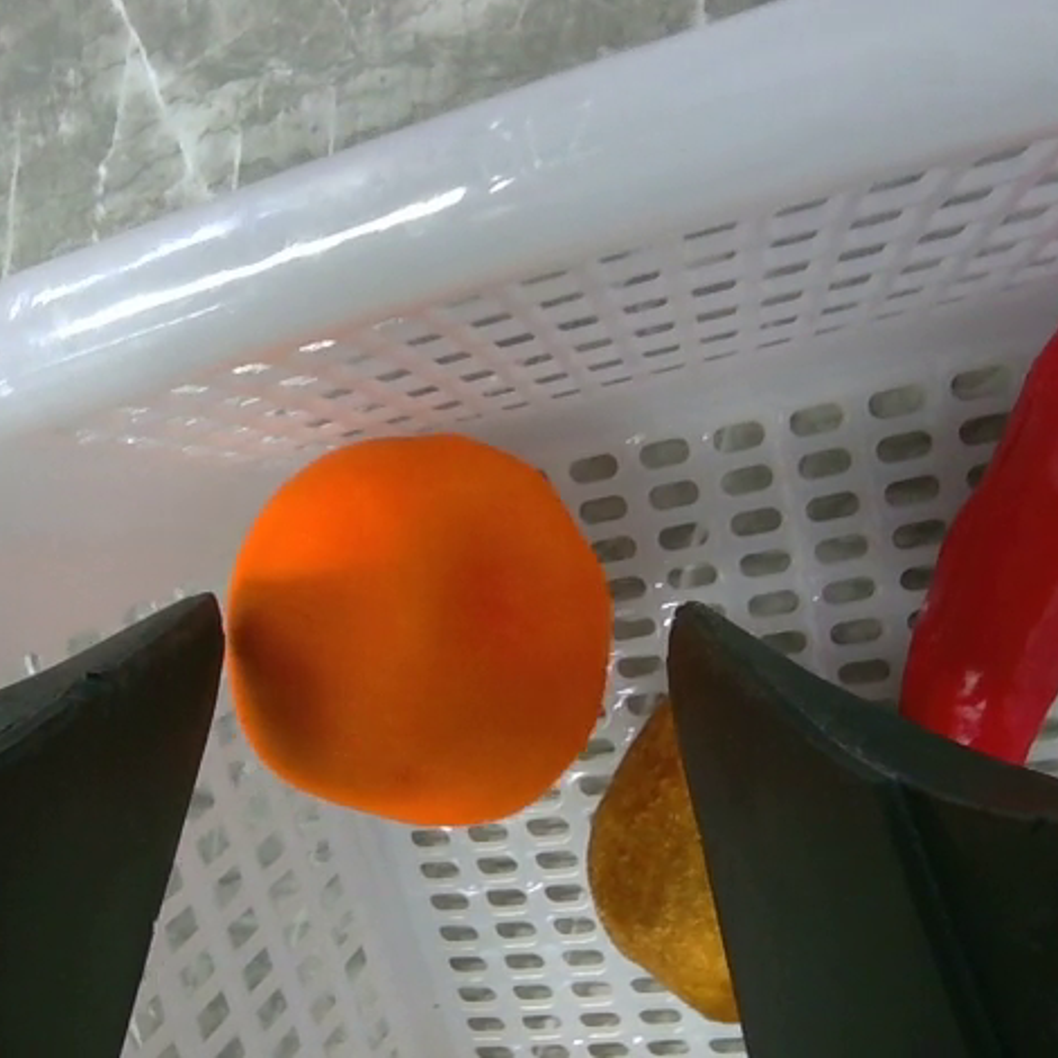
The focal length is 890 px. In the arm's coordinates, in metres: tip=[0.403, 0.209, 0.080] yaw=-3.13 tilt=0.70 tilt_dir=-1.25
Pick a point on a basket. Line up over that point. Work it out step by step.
Basket: at (739, 271)
Going straight down, the gripper lands at: (438, 622)
Offset right in the image ≈ 0.045 m
Offset up in the image ≈ 0.056 m
Image right, in the arm's axes = (cos(yaw), sin(yaw)) = (cos(-3.13), sin(-3.13)) = (-1.000, -0.012)
Image up, in the arm's axes = (-sin(yaw), cos(yaw)) = (0.012, -1.000)
Move = offset right × image right + offset up × image up = 0.045 × (-1.000, -0.012) + 0.056 × (0.012, -1.000) = (-0.044, -0.057) m
New position = tip + move = (0.403, 0.209) + (-0.044, -0.057) = (0.359, 0.152) m
Length of the move = √((-0.044)² + (-0.057)²) = 0.072 m
Lined up already (within 0.02 m)? 0.072 ≥ 0.02, so no
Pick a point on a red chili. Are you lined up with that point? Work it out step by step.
Red chili: at (1054, 527)
Going straight down, the gripper lands at: (438, 622)
Offset right in the image ≈ 0.101 m
Offset up in the image ≈ 0.015 m
Image right, in the arm's axes = (cos(yaw), sin(yaw)) = (cos(-3.13), sin(-3.13)) = (-1.000, -0.012)
Image up, in the arm's axes = (-sin(yaw), cos(yaw)) = (0.012, -1.000)
Move = offset right × image right + offset up × image up = 0.101 × (-1.000, -0.012) + 0.015 × (0.012, -1.000) = (-0.101, -0.016) m
New position = tip + move = (0.403, 0.209) + (-0.101, -0.016) = (0.302, 0.193) m
Length of the move = √((-0.101)² + (-0.016)²) = 0.102 m
Lined up (within 0.02 m)? 0.102 ≥ 0.02, so no
